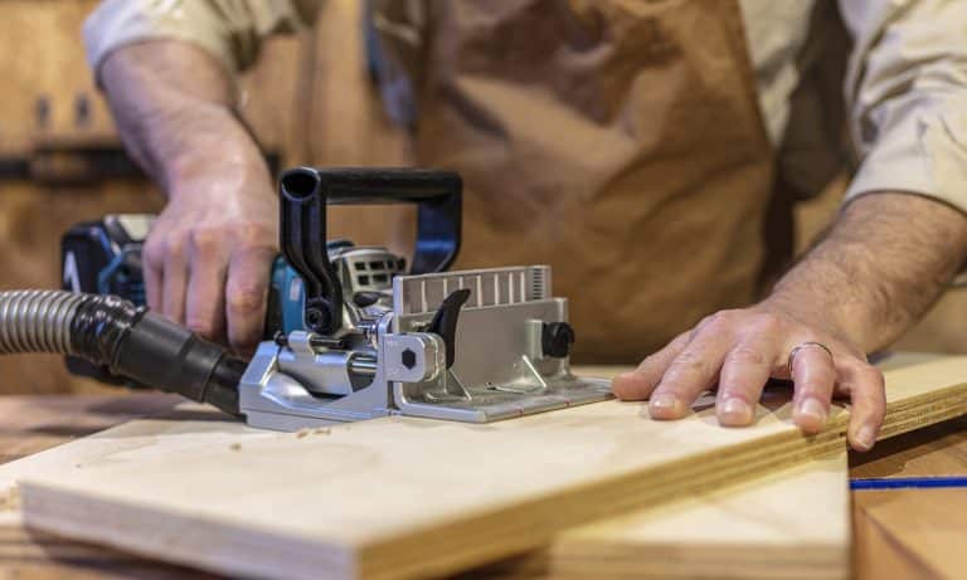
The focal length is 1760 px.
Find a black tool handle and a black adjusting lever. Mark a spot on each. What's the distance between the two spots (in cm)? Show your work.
Black tool handle: at (361, 190), depth ≈ 90.6 cm
Black adjusting lever: at (448, 321), depth ≈ 85.6 cm
Difference across the image ≈ 8.1 cm
Depth difference = 90.6 - 85.6 = 5.0 cm
Total distance = √(difference across the image² + depth difference²) = √(8.1² + 5.0²) = 9.5 cm
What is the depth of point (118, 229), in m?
1.087
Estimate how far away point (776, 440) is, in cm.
78.6
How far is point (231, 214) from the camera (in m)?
1.035
